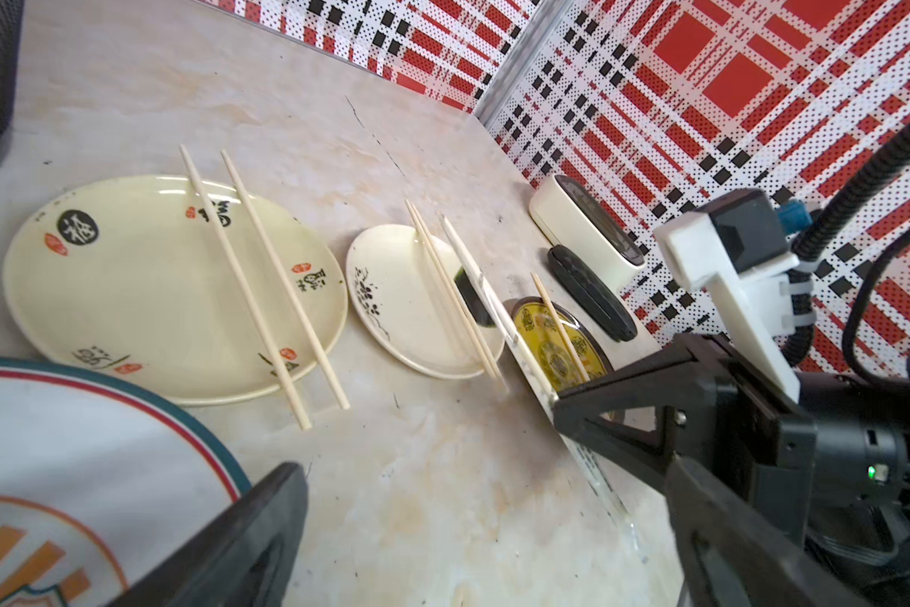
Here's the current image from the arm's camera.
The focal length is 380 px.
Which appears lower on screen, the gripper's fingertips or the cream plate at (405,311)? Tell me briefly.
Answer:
The gripper's fingertips are lower in the picture.
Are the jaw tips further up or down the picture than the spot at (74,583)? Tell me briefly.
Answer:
In the picture, the jaw tips appear further up.
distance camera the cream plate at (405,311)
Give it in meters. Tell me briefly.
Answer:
That's 0.308 meters.
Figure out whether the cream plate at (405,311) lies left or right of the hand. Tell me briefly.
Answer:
Left.
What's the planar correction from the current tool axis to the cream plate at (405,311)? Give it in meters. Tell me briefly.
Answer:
It's 0.064 meters left and 0.081 meters down.
